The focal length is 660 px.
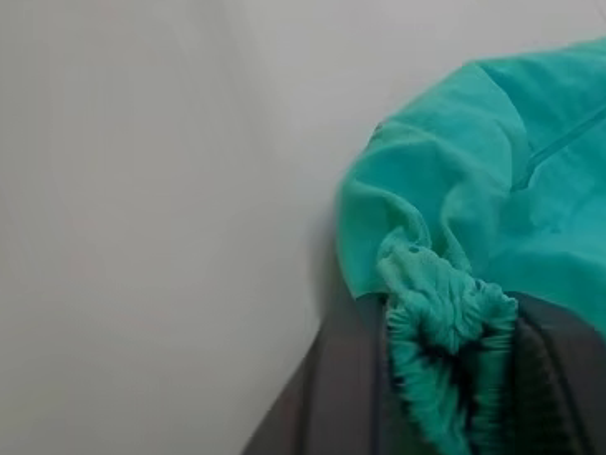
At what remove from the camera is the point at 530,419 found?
7.4cm

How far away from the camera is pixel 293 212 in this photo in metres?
0.150

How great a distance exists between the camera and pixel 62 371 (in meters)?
0.108

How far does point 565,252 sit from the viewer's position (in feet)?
0.418

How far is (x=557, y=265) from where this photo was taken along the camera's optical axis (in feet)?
0.410

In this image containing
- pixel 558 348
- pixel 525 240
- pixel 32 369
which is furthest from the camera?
pixel 525 240

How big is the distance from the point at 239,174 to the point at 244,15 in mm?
59

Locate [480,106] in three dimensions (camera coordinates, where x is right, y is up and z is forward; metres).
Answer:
(0.042, 0.029, 0.152)

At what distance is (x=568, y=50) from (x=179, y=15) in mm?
108

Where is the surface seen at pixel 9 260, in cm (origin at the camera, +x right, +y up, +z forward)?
(-4.9, -0.6, 11.5)

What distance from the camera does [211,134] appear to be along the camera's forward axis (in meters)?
0.153

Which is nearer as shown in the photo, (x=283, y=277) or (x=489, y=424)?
(x=489, y=424)

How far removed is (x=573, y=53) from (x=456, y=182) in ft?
0.282

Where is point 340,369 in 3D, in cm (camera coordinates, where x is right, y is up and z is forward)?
(0.4, -1.6, 7.2)

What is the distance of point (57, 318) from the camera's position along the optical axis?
0.371 ft

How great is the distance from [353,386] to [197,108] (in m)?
0.102

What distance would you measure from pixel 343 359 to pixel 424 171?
0.060 metres

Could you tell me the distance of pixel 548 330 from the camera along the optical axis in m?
0.075

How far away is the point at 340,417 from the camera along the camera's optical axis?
0.066 meters

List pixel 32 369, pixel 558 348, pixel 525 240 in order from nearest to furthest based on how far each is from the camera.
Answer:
pixel 558 348 < pixel 32 369 < pixel 525 240

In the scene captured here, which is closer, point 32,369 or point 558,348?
point 558,348
